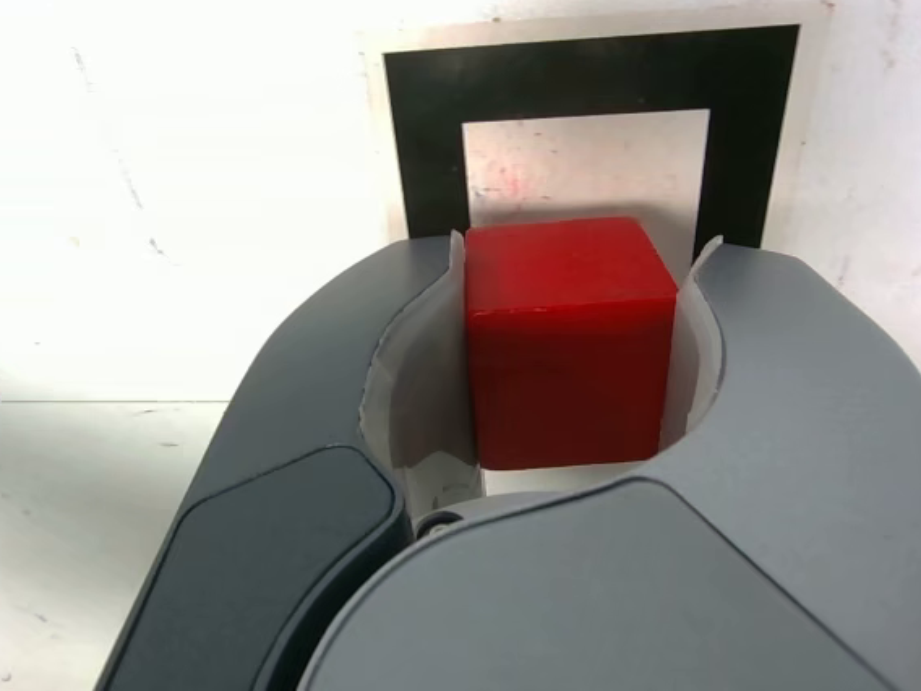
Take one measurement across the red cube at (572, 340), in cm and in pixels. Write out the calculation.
Real span ~ 5.5 cm
Edges: (564, 220), (581, 463)
Span in pixels = sqrt((581 - 564)**2 + (463 - 220)**2) = 244 px
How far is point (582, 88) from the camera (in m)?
0.15
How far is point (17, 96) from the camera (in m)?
0.17
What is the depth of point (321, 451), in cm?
7.5
